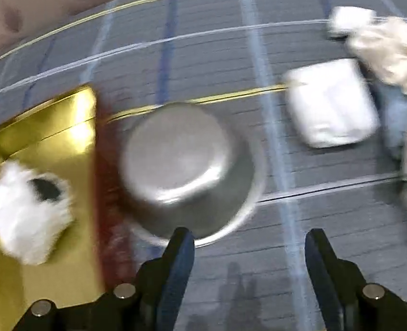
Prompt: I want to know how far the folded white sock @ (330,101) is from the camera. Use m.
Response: 0.221

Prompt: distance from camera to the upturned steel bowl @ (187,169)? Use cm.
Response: 20.3

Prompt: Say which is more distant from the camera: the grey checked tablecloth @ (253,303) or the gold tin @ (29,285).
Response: gold tin

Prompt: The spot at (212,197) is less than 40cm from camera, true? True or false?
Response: True

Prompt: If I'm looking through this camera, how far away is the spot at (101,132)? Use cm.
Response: 24.0

